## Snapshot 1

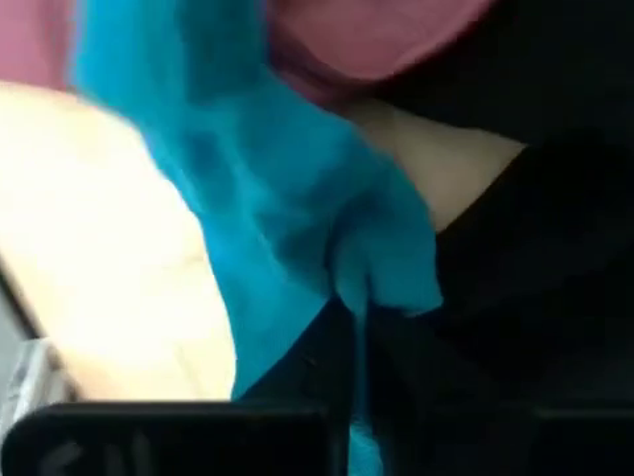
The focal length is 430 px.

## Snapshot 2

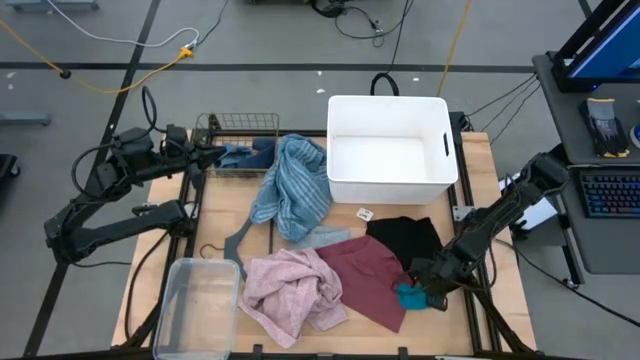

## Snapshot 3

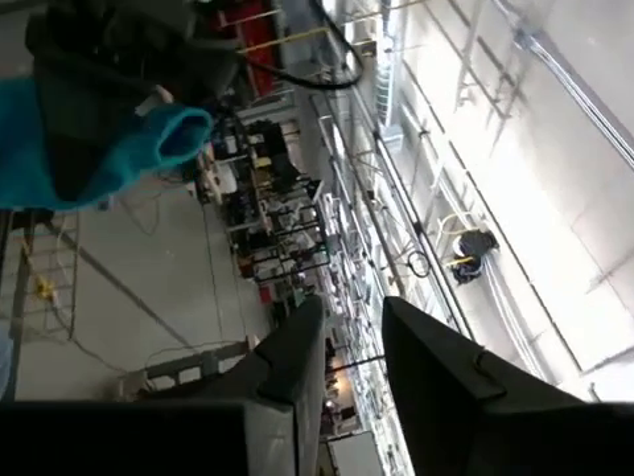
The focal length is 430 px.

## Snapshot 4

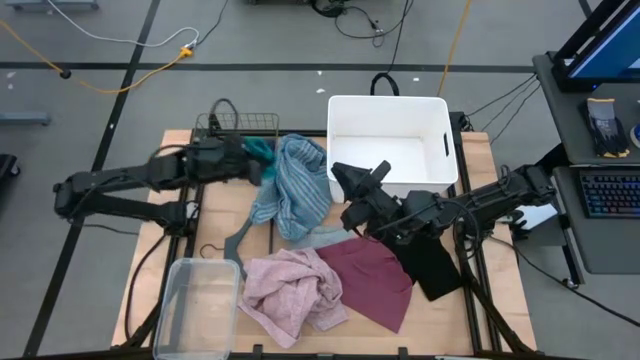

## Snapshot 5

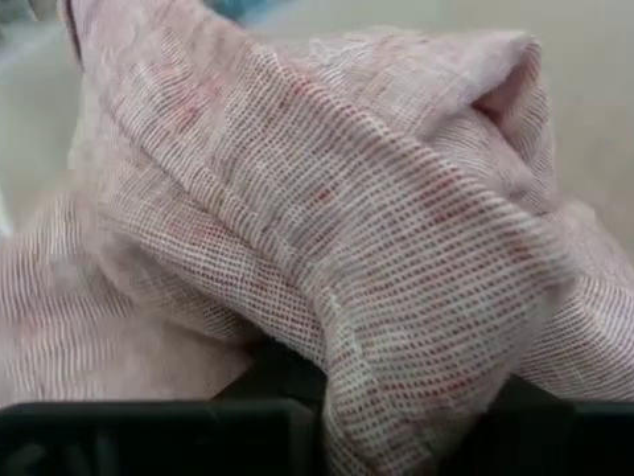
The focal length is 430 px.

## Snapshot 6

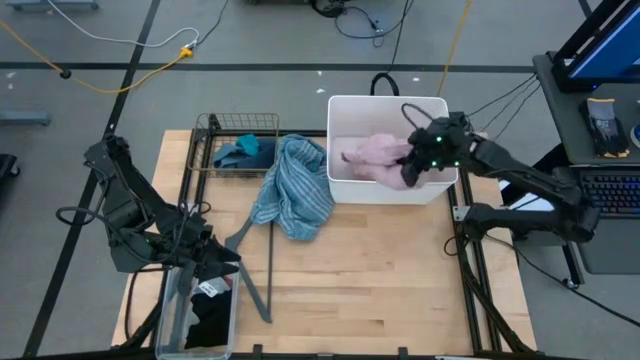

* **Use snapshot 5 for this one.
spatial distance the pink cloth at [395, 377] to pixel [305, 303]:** 20 mm
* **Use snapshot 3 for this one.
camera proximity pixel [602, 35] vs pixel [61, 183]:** pixel [61, 183]
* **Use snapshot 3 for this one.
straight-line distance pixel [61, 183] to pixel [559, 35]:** 3201 mm
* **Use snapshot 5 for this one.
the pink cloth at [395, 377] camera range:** 59 mm
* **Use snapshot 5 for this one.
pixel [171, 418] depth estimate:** 34 mm
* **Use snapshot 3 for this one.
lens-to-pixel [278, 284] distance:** 5163 mm
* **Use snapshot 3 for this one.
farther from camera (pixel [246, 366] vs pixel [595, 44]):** pixel [595, 44]
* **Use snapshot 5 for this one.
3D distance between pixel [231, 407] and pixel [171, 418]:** 5 mm
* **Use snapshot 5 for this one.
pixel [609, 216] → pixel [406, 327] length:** 291 mm
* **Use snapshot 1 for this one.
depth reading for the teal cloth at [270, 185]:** 91 mm
